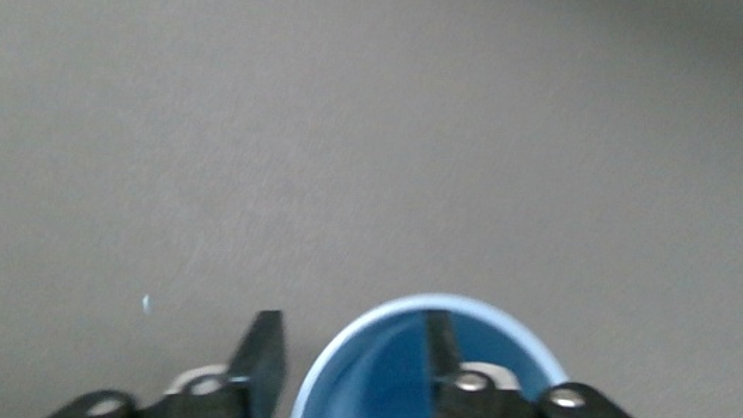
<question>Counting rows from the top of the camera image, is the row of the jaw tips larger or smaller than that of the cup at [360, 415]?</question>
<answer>smaller</answer>
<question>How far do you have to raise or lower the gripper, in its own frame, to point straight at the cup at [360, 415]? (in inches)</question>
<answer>1.1 inches down</answer>
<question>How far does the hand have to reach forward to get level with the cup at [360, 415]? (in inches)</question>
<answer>around 0.8 inches</answer>
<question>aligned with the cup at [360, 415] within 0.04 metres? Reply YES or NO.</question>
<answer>YES</answer>
